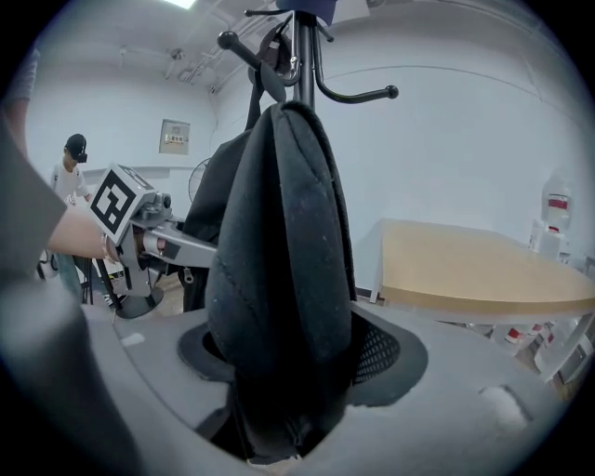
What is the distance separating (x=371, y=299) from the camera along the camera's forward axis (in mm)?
1126

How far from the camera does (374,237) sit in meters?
1.072

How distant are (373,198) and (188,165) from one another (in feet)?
8.133

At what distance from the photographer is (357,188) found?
1067 mm

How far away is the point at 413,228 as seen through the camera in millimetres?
661

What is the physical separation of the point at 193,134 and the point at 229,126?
0.594 metres

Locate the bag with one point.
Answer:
(278, 260)

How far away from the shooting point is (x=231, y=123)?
1678 mm

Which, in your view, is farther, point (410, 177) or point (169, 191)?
point (169, 191)

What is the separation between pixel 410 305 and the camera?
17.9 cm

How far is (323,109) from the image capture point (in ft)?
3.418

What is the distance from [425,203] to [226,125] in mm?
2707

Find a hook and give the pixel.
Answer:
[244,52]

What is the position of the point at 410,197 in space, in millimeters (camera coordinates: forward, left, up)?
(874, -848, 268)

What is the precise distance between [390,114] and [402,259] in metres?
1.217

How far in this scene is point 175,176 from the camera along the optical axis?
1.588 metres

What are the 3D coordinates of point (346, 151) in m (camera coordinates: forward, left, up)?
(1.043, -0.407, 0.687)

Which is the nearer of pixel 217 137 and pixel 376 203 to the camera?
pixel 376 203

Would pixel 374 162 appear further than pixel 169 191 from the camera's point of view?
No
